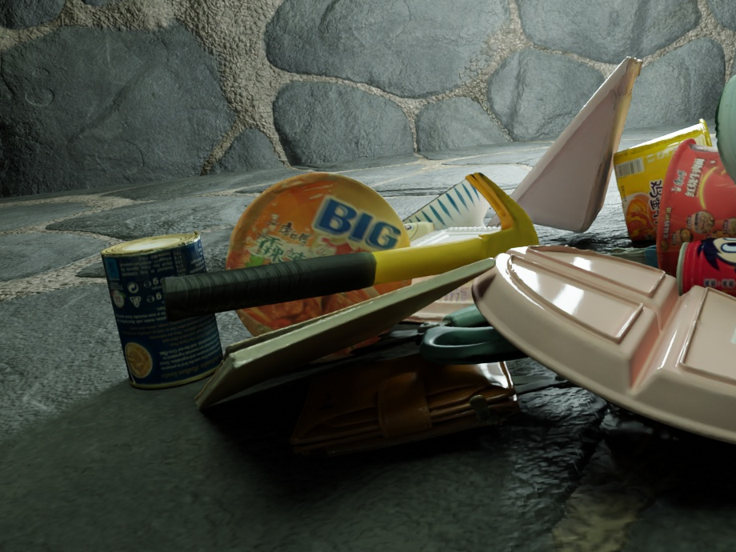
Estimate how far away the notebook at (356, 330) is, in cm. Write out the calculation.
Endpoints: (206, 383), (493, 259)
Actual size ~ 19.6 cm
Size in pixels = sqrt((493 - 206)**2 + (383 - 259)**2) = 313 px
Focal length ~ 730 px
Distance = focal length * actual size / size in pixels = 730 * 19.6 / 313 = 45.7 cm
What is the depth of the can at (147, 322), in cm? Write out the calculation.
Endpoints: (149, 237), (179, 385)
Actual size ~ 12.2 cm
Size in pixels = sqrt((179 - 149)**2 + (385 - 237)**2) = 151 px
Distance = focal length * actual size / size in pixels = 730 * 12.2 / 151 = 59.0 cm
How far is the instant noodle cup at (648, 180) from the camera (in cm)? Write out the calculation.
Endpoints: (704, 120), (632, 241)
Actual size ~ 16.5 cm
Size in pixels = sqrt((704 - 632)**2 + (241 - 120)**2) = 141 px
Distance = focal length * actual size / size in pixels = 730 * 16.5 / 141 = 85.4 cm
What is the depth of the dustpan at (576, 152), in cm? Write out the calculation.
Endpoints: (642, 61), (523, 207)
Actual size ~ 23.5 cm
Size in pixels = sqrt((642 - 523)**2 + (207 - 61)**2) = 188 px
Distance = focal length * actual size / size in pixels = 730 * 23.5 / 188 = 91.2 cm
